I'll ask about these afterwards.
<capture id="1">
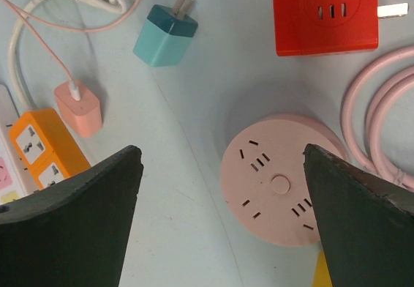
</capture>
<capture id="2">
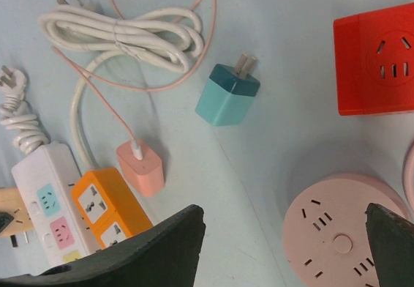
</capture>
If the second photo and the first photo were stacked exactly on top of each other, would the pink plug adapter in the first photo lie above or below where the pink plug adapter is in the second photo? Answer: above
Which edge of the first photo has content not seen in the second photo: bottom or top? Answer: bottom
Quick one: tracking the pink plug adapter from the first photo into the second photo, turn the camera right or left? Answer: right
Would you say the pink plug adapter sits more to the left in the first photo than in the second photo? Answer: yes
